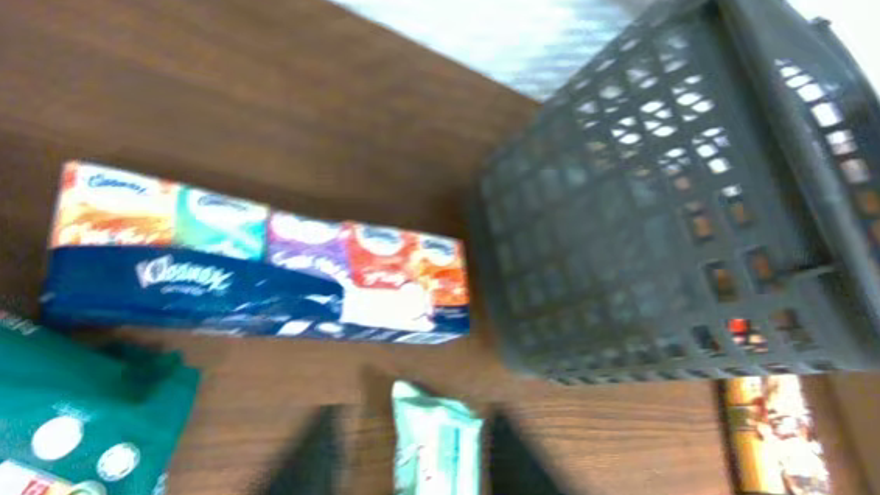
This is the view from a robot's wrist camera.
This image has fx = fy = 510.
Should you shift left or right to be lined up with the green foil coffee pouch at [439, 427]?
Right!

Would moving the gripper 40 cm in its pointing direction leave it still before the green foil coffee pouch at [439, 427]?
No.

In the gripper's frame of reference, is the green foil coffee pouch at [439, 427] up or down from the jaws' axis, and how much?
Down by 19.2 cm.

